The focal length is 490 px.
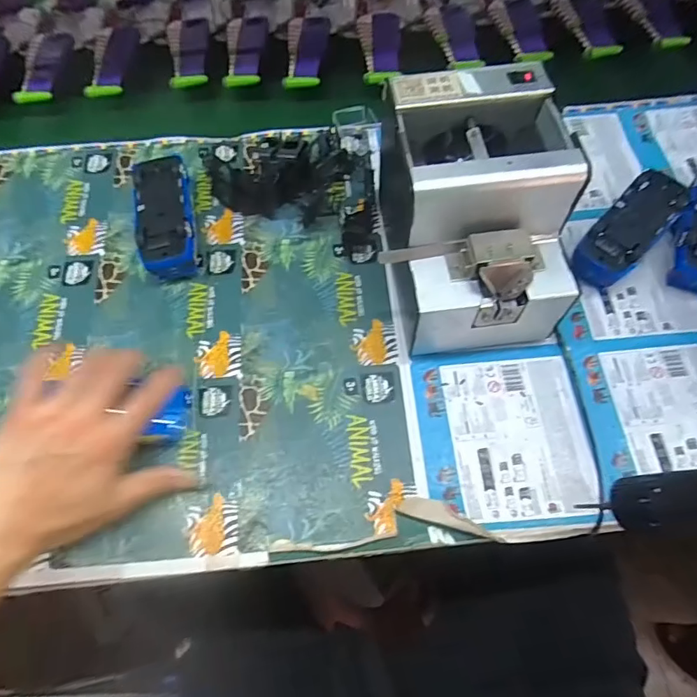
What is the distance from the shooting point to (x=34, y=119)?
595 mm

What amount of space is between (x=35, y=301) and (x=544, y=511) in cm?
49.2

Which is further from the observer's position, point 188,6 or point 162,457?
point 188,6

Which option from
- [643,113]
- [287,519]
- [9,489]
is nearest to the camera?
[9,489]

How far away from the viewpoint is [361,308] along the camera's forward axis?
46.1 cm

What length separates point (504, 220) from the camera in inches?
14.77

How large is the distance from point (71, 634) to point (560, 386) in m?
1.04

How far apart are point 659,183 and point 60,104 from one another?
672mm

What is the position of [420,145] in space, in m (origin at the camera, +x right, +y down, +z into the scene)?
(0.059, -0.168, 0.403)

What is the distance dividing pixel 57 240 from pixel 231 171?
19.6 cm

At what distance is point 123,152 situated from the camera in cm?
55.4

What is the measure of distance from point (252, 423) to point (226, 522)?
0.08m

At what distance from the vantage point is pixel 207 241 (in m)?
0.50

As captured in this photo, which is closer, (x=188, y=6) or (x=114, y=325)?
(x=114, y=325)

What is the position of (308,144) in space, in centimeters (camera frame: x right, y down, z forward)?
(-4.1, -20.7, 49.6)

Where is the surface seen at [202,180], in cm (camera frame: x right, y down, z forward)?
(-15.9, -18.3, 53.3)

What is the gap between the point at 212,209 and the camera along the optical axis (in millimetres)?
513

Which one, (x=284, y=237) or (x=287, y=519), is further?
(x=284, y=237)

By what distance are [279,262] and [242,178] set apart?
9.0 cm

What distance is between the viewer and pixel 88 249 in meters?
0.50

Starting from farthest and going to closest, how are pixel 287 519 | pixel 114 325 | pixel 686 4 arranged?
pixel 686 4
pixel 114 325
pixel 287 519

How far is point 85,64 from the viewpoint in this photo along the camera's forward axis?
608 mm

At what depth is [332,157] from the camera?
19.91 inches
